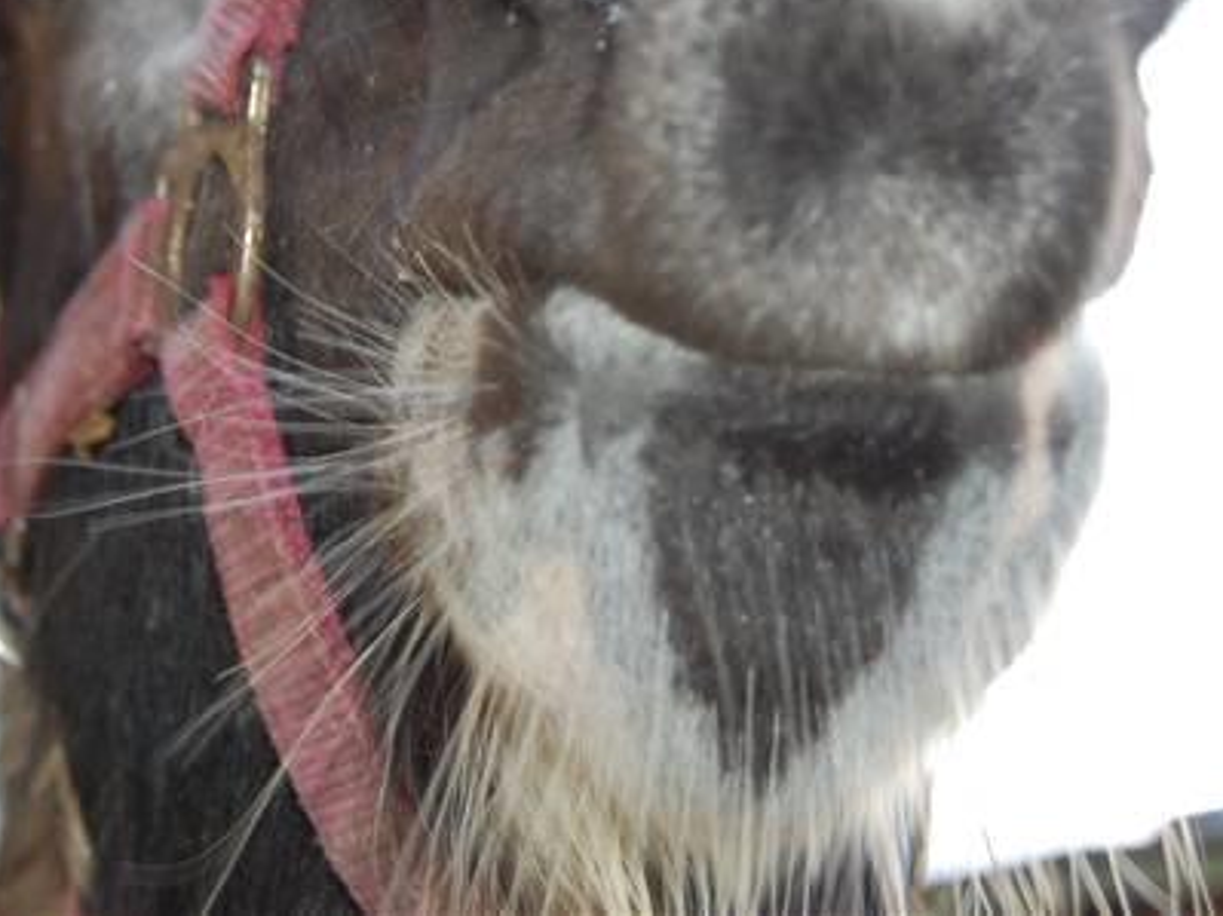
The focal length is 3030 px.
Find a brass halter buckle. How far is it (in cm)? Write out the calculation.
Pixel: (243, 182)
Endpoints: (234, 323), (252, 59)
Apparent span = √((252 − 234)² + (323 − 59)²) = 265 px
Actual span ≈ 5.0 cm
Distance = focal length × actual span ÷ apparent span = 3030 × 5.0 ÷ 265 = 57.2 cm
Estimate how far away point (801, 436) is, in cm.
45.8
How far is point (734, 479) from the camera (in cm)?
46.0
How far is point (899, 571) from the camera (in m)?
0.47
